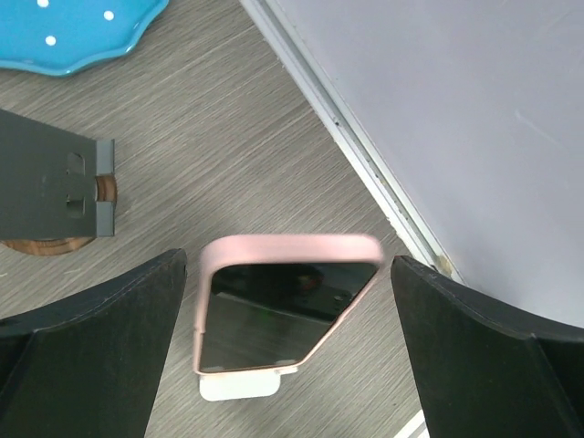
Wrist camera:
Is the strip of image to the left of the blue dotted plate @ (49, 36) wider than the strip to its right?
no
If one arm comes in from the left edge of the photo and another from the right, which arm is farther from the blue dotted plate @ (49, 36), right or left?
right
